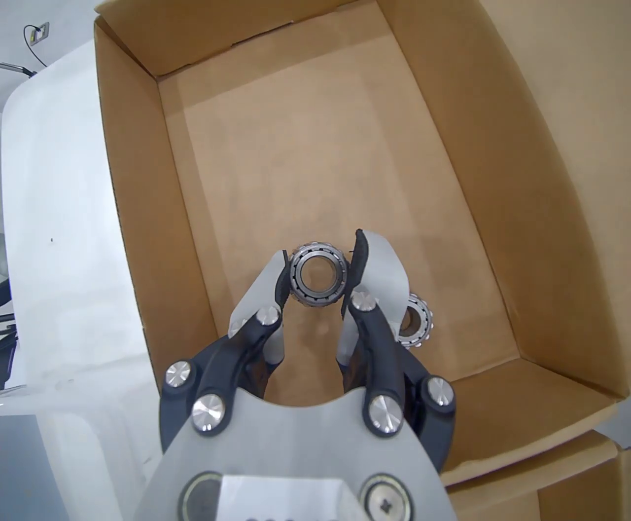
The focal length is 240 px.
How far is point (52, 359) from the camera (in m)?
0.20
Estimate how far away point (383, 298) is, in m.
0.10
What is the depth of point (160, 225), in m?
0.15
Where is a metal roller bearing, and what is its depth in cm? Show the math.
Pixel: (307, 295)
Opposite edges: (318, 242), (318, 306)
Apparent span = 306 - 242 = 64 px
Actual span ~ 3.4 cm
Depth = focal length * actual span / apparent span = 240 * 3.4 / 64 = 12.8 cm
